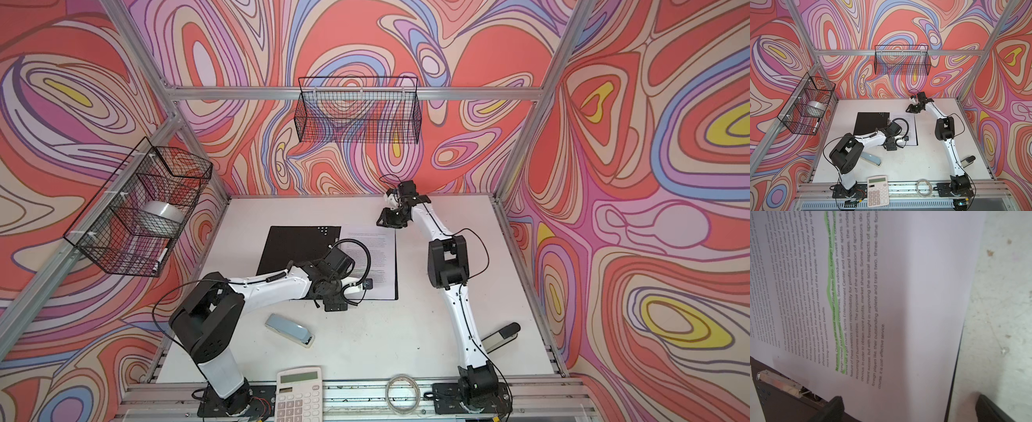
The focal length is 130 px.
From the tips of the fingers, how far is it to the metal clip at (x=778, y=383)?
around 19.5 cm
